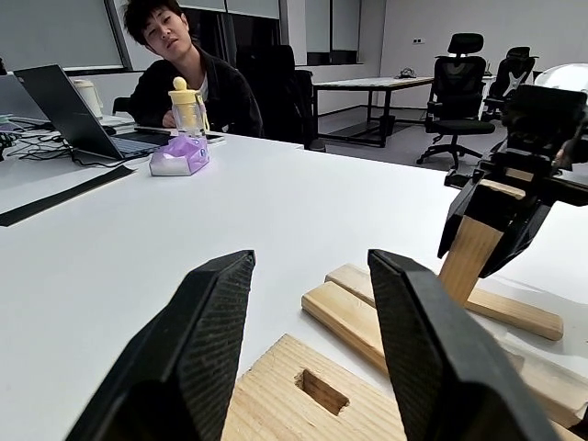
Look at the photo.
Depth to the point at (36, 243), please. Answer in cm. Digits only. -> 39.6
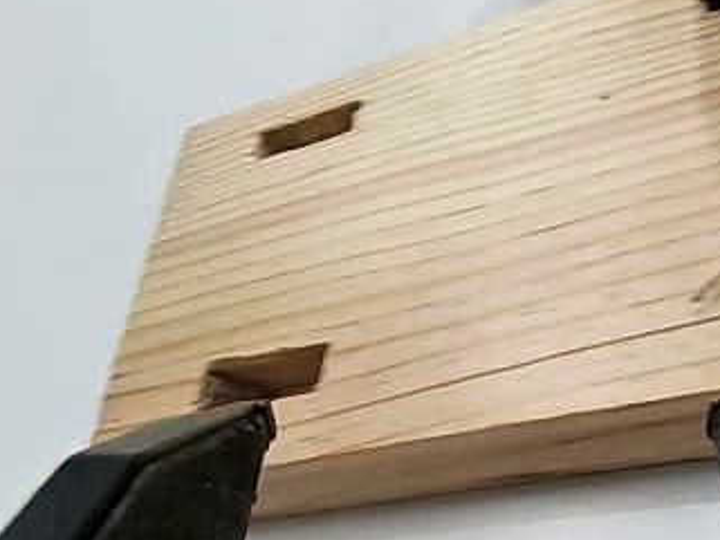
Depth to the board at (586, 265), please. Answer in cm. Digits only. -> 14.4
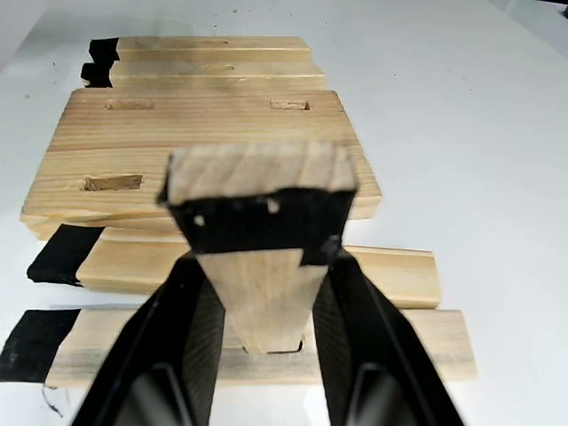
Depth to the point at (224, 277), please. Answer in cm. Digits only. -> 6.4
